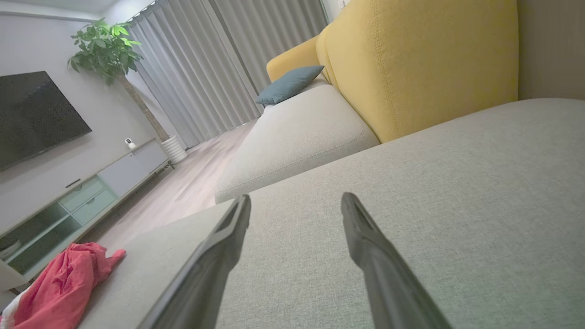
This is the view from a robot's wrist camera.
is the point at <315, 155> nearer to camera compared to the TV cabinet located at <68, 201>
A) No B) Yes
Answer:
B
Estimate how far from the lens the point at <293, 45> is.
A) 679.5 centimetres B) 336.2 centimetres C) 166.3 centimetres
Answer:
B
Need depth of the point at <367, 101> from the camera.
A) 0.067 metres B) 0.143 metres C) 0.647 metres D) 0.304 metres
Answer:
C
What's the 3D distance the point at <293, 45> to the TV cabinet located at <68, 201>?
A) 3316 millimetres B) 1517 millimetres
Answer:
A
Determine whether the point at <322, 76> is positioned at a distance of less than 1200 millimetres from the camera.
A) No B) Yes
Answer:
A
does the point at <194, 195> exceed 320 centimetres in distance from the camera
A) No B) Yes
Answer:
A
